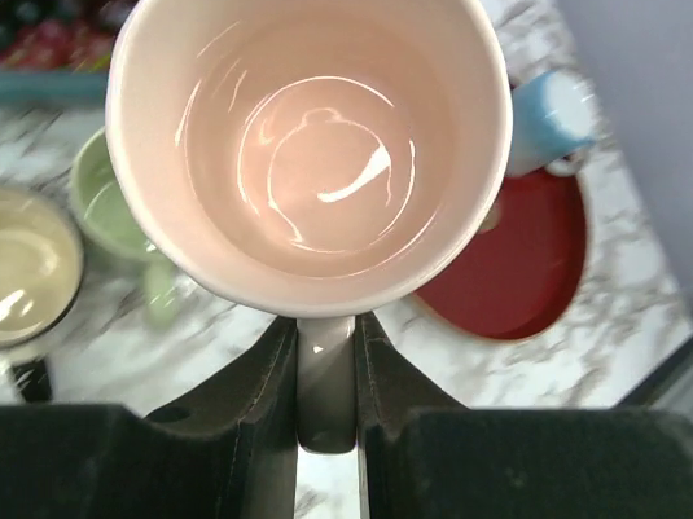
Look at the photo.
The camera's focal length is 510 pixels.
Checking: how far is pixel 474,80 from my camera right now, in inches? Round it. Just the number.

5

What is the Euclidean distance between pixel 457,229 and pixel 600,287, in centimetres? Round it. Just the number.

56

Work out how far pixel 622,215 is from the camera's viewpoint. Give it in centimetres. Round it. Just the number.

65

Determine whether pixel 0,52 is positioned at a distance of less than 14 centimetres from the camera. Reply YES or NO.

NO.

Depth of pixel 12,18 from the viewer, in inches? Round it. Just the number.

13

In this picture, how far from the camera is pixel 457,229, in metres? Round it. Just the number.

0.12

